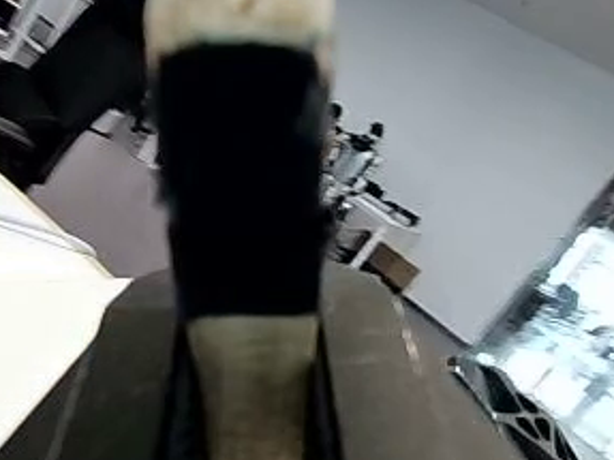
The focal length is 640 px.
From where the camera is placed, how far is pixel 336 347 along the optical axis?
70 mm

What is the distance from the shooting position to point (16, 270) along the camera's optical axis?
0.604m

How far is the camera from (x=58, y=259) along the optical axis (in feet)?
2.238

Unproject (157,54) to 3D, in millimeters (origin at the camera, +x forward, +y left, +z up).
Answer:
(49, 12, 14)

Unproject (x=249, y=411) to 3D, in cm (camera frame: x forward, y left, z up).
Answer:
(7.3, 0.7, -2.1)

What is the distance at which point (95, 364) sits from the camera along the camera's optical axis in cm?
6.8

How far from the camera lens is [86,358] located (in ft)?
0.226

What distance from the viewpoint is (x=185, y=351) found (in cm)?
7.0

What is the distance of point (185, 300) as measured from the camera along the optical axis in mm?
64

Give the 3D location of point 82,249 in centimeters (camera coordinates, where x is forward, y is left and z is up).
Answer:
(73.5, 26.3, -2.3)

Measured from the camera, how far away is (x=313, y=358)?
0.227 feet

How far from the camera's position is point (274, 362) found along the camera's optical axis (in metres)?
0.069
